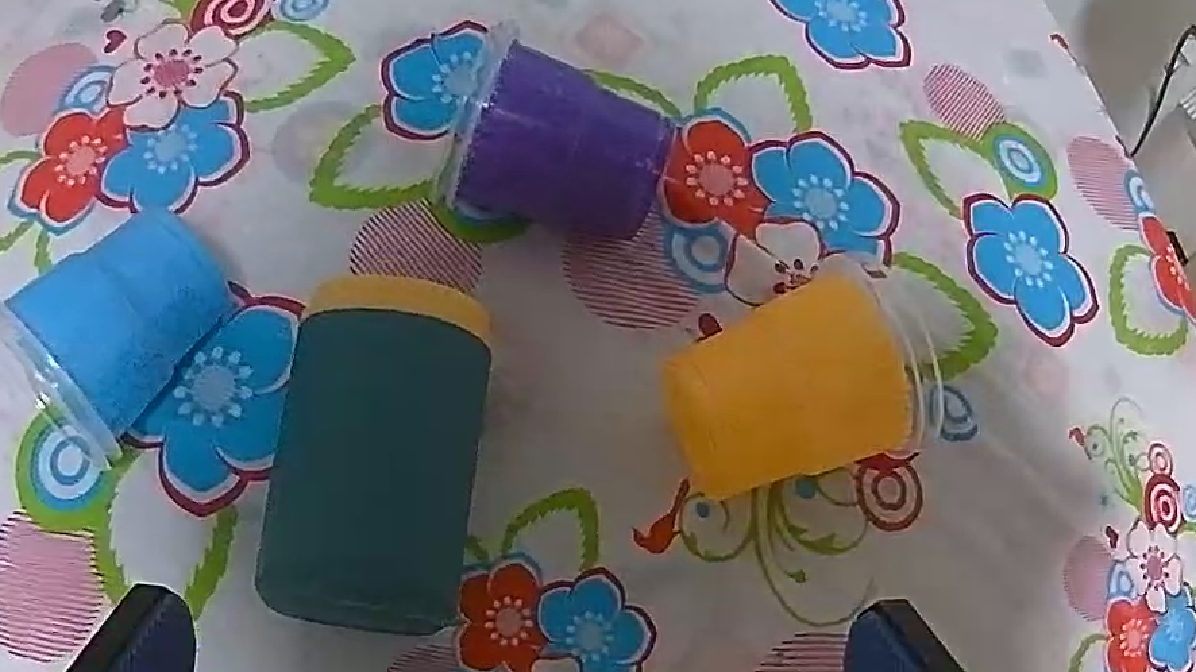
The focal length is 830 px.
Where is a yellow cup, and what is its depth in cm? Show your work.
Pixel: (802, 385)
Endpoints: (765, 305), (813, 474)
Apparent size = sqrt((813 - 765)^2 + (474 - 305)^2) = 176 px
Real size ≈ 6.0 cm
Distance = focal length * real size / apparent size = 830 * 6.0 / 176 = 28.3 cm
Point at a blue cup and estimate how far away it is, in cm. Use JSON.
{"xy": [104, 329], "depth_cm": 25.9}
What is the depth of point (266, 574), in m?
0.240
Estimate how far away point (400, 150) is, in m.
0.362
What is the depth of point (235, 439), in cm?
30.4
